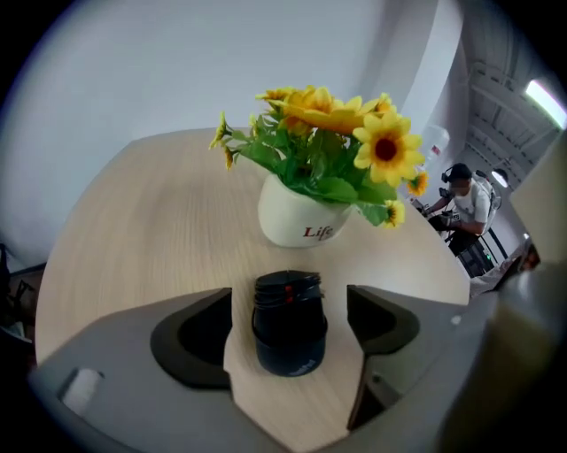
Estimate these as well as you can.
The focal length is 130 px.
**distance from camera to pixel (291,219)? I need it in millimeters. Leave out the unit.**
139

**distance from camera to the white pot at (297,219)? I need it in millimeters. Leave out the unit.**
137

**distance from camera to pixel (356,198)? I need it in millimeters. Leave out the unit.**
97

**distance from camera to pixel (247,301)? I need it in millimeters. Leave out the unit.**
120

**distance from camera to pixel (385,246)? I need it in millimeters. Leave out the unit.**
213

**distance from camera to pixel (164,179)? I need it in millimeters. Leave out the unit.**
207

